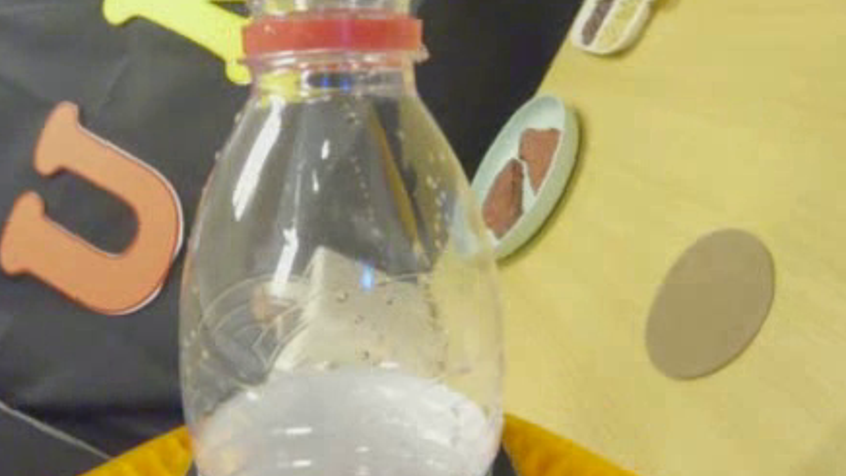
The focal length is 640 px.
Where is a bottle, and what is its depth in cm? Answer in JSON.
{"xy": [340, 358], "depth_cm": 9.5}
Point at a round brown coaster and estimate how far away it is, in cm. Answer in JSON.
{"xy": [711, 304], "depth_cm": 30.9}
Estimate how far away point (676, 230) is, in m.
0.377
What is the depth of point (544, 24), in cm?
82.4
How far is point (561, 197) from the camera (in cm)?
55.3
